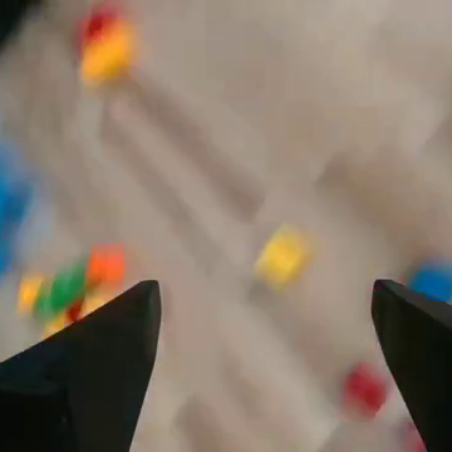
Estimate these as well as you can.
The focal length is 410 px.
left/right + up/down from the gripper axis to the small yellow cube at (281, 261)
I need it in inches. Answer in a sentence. Move the gripper 1.4 inches to the right and 4.2 inches down.
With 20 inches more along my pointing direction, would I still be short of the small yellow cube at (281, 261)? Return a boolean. false
